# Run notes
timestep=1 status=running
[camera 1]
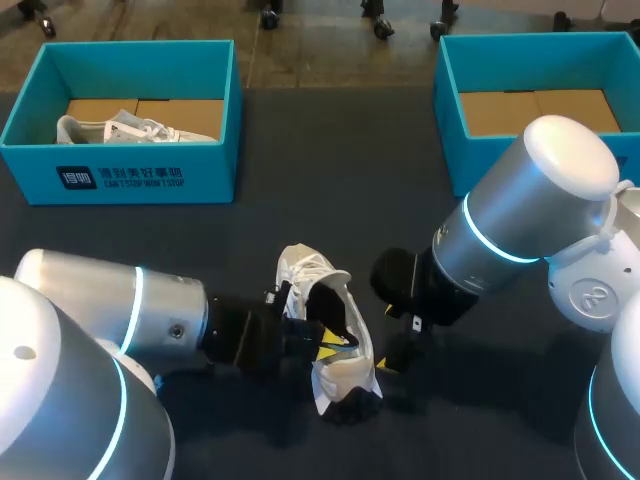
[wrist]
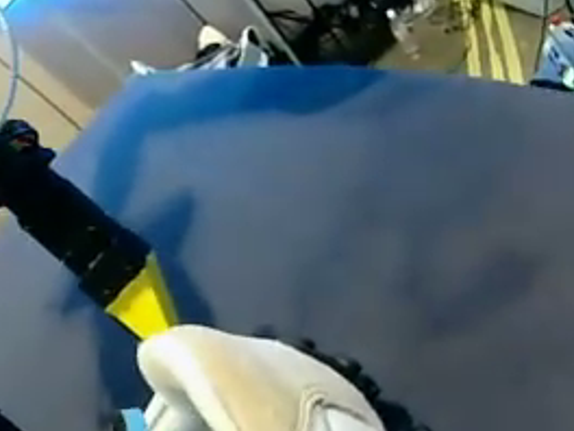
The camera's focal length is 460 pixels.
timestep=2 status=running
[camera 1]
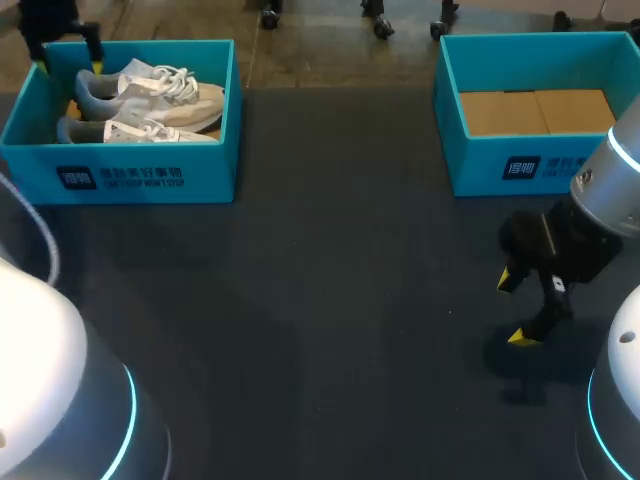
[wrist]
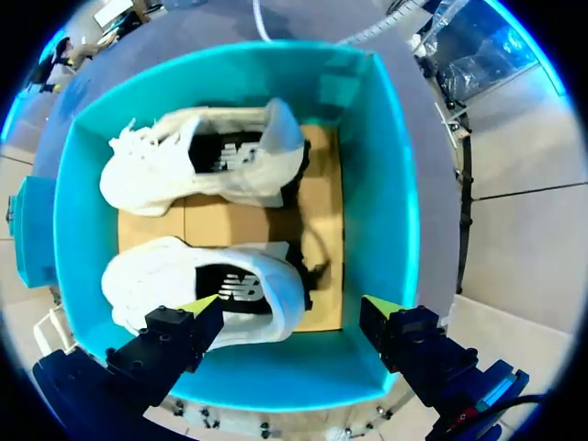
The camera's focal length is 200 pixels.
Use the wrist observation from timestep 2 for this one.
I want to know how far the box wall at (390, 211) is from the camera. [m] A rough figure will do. 0.13
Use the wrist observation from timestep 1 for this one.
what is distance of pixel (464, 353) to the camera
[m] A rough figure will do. 0.19
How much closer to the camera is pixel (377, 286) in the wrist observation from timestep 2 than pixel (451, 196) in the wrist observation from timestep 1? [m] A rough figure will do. 0.10
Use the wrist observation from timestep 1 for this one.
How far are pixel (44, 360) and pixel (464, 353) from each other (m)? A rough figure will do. 0.37
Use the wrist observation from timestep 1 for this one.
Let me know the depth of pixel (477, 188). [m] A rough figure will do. 0.25
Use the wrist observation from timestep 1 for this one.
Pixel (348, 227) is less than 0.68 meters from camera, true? yes
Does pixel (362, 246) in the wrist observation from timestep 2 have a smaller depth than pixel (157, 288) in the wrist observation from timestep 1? no
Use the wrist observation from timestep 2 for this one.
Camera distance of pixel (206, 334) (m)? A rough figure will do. 0.08
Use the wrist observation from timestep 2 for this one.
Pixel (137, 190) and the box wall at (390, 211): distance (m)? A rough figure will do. 0.24
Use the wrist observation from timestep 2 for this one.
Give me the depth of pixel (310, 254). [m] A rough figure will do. 0.24
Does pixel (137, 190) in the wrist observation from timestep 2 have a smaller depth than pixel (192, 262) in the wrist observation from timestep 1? yes
